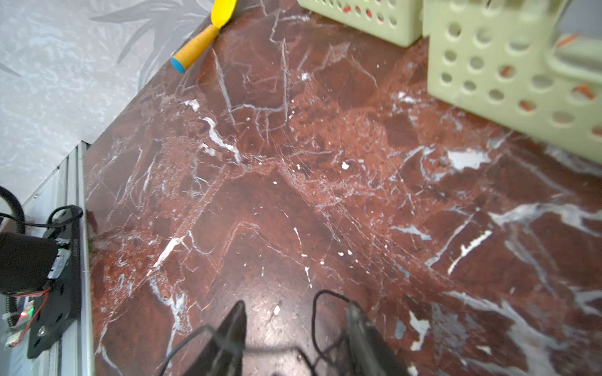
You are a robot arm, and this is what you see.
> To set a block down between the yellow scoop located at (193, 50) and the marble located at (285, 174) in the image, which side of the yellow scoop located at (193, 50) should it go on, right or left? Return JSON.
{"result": "right"}
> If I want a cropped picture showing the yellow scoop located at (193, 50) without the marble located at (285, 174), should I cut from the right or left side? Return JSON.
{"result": "right"}
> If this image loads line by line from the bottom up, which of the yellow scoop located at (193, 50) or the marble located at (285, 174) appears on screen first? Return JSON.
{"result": "the marble"}
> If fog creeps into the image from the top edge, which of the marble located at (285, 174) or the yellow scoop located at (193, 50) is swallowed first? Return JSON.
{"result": "the yellow scoop"}
